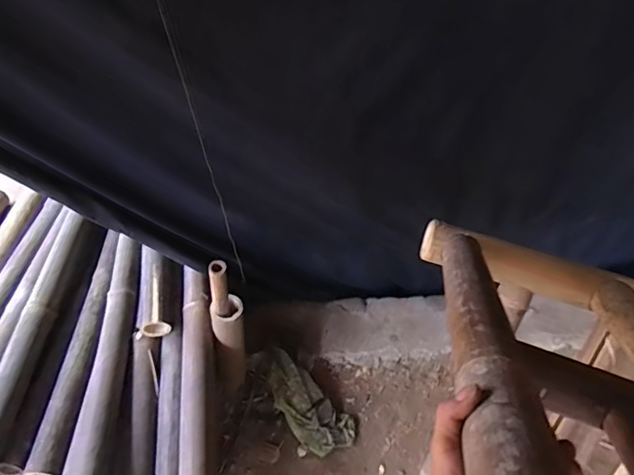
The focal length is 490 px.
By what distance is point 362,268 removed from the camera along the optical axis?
4.739 ft

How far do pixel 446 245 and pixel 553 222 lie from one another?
71.8 cm

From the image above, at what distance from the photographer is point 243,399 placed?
1.42m

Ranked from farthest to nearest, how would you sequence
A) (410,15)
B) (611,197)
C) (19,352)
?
(611,197) → (19,352) → (410,15)

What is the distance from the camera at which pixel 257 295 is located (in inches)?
54.41

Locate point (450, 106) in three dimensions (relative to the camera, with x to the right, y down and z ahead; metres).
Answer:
(0.278, -0.272, 1.012)

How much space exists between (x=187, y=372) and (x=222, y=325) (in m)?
0.14

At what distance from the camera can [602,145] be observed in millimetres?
1173

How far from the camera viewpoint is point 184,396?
1.13 metres

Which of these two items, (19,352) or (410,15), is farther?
(19,352)

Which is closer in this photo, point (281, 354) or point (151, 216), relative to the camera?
point (151, 216)

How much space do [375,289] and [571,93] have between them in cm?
77.8

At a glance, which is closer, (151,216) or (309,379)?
(151,216)

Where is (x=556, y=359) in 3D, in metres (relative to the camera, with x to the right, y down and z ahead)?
(0.242, 0.123, 0.495)

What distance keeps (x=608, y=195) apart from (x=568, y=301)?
0.66 meters

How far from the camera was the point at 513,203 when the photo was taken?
50.89 inches

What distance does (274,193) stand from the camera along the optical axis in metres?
1.15

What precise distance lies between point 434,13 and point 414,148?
0.29 metres

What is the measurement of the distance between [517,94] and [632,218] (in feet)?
2.35

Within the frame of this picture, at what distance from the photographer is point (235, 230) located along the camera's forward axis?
119.0 cm

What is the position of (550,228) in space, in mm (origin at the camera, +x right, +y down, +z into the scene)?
(673, -25, 1408)

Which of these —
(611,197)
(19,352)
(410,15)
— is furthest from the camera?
(611,197)

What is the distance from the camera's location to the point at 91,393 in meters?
1.13
